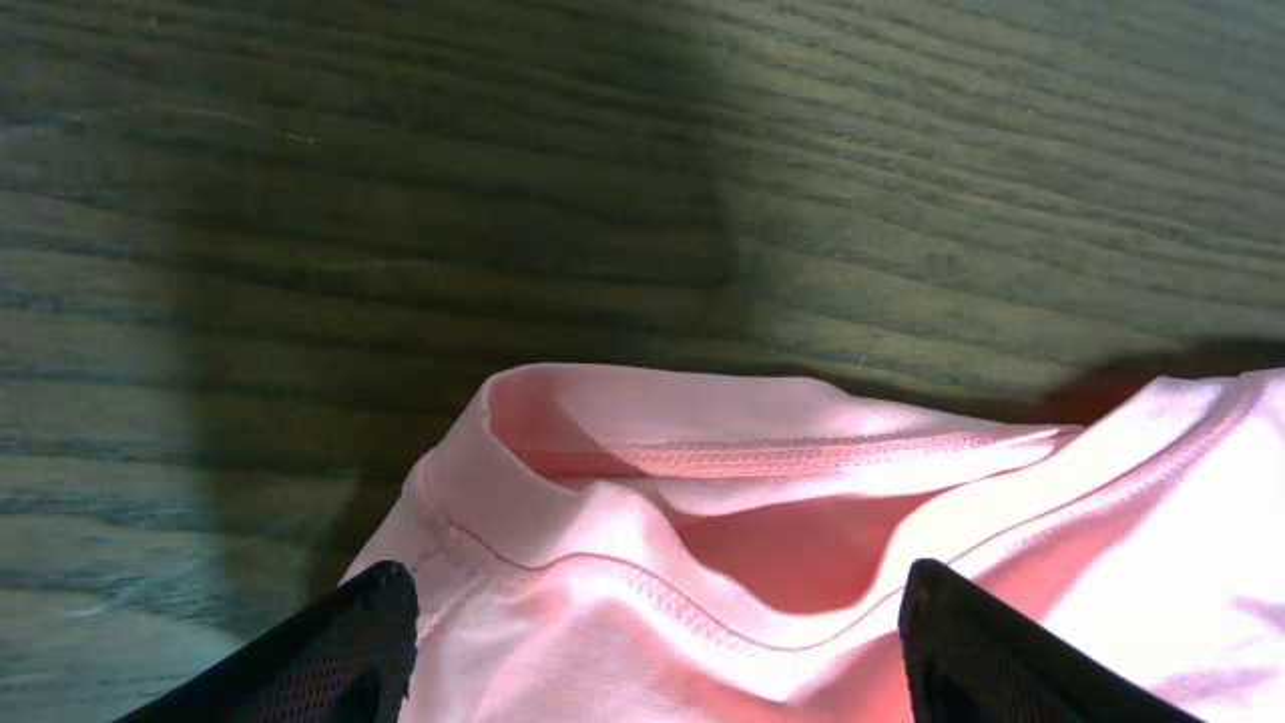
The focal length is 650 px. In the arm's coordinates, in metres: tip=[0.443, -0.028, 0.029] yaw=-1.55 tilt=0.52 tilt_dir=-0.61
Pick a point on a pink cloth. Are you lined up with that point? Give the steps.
Pink cloth: at (657, 529)
Where the gripper would land: (598, 541)
Offset right in the picture ≈ 0.012 m
Offset up in the picture ≈ 0.001 m
Picture right, in the arm's axes = (cos(yaw), sin(yaw)) = (cos(-1.55), sin(-1.55)) = (0.021, -1.000)
Picture up, in the arm's axes = (-sin(yaw), cos(yaw)) = (1.000, 0.021)
Move = offset right · picture right + offset up · picture up = 0.012 · (0.021, -1.000) + 0.001 · (1.000, 0.021) = (0.001, -0.012) m
New position = tip + move = (0.443, -0.028) + (0.001, -0.012) = (0.444, -0.040) m
Length of the move = √(0.001² + (-0.012)²) = 0.012 m
Lined up (within 0.02 m)? 0.012 < 0.02, so yes
